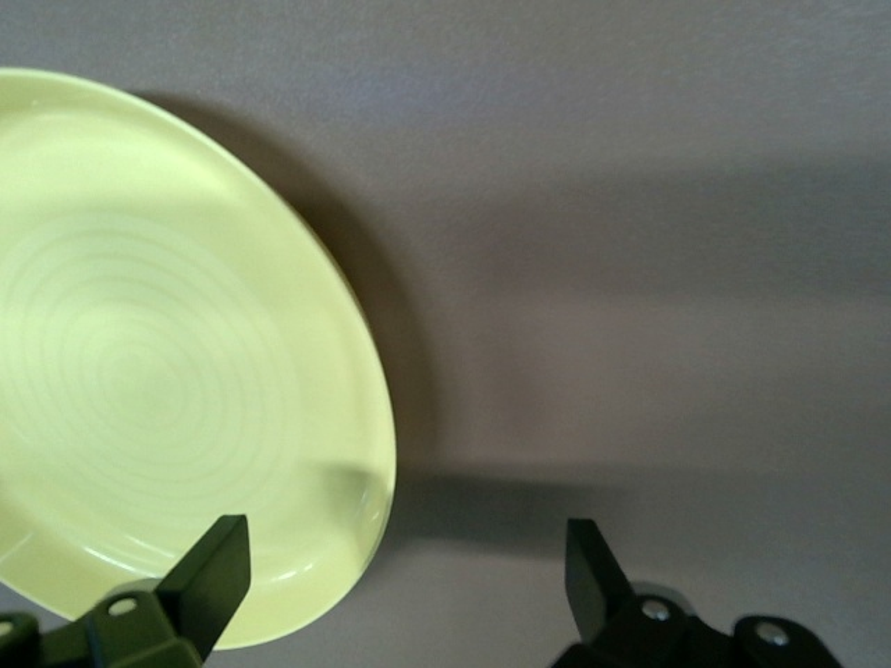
Operator: To center the gripper on the yellow plate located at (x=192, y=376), go left or right?
Robot: Left
Operator: How much should the hand move up or down, in its own frame, to line up with the yellow plate? No need to be exact.
Robot: Up by 5 cm
